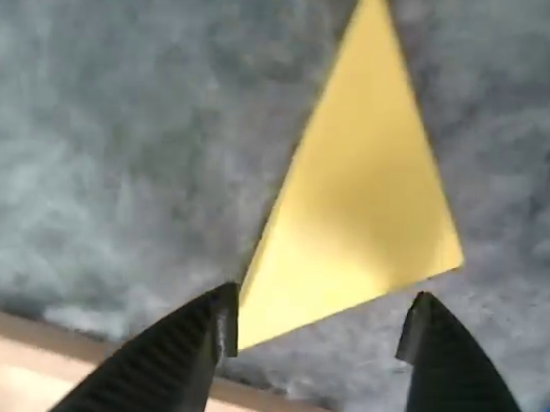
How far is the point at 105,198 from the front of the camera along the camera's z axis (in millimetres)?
123

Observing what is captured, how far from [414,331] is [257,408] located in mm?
62

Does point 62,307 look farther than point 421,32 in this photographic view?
Yes

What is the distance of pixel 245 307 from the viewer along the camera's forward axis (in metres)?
0.132

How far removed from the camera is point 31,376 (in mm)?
149

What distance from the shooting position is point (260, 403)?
5.84 inches

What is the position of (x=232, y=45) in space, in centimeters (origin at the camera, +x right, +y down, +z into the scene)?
(-0.9, -3.6, 10.7)

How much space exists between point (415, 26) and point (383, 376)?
10.1cm

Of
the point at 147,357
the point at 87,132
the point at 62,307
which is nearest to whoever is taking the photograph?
the point at 147,357

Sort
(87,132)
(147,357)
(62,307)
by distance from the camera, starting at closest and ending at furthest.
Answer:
1. (147,357)
2. (87,132)
3. (62,307)

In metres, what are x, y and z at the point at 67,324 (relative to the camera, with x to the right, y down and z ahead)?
(-0.063, 0.036, 0.142)

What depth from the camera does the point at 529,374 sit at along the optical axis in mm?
146

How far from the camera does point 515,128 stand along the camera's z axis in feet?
0.376

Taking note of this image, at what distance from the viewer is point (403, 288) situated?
0.135m

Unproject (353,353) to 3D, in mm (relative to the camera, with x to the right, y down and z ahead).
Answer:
(24, 45, 145)

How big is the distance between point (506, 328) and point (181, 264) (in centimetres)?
9.4

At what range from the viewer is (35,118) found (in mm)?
115

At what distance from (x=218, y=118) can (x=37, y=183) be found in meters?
0.051

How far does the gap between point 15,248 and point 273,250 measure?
73 millimetres

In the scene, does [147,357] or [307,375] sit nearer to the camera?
[147,357]

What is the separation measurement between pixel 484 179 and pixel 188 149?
7.3 cm

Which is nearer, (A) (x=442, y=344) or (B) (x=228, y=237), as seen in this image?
(A) (x=442, y=344)

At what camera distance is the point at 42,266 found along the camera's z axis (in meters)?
0.133
